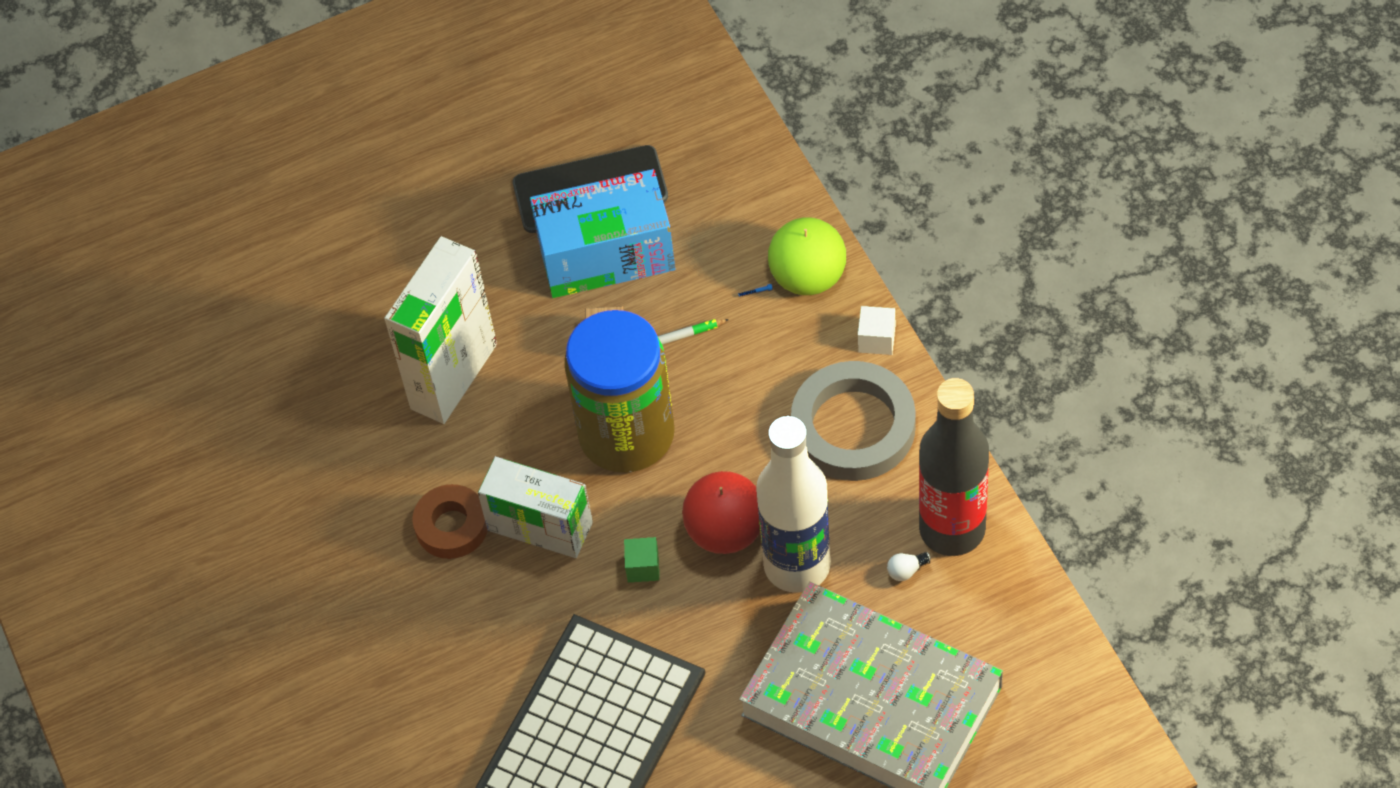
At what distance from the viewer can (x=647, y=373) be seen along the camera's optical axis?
2.545 meters

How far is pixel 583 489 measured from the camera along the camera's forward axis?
2578 millimetres

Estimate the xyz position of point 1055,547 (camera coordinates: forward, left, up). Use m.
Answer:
(3.479, -0.425, -0.183)

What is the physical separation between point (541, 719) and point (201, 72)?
820 millimetres

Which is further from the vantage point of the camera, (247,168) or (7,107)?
(7,107)

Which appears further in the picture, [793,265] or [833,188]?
[833,188]

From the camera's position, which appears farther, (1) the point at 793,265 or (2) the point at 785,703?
(1) the point at 793,265

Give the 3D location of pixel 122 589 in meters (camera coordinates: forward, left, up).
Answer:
(2.635, 0.523, -0.177)

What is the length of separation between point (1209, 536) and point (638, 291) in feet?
3.307

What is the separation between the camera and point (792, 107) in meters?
3.842

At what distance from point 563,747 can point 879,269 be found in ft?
4.349

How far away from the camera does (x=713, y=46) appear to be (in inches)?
114.68

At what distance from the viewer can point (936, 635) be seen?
2.559m

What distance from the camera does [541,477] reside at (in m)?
2.584

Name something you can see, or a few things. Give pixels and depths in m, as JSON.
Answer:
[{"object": "pen", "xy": [691, 330], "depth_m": 2.730}, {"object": "bulb", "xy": [906, 565], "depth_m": 2.572}]

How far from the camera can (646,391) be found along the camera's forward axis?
2.557 meters

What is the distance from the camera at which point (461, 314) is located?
263.8 centimetres

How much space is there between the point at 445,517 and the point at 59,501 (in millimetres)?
361
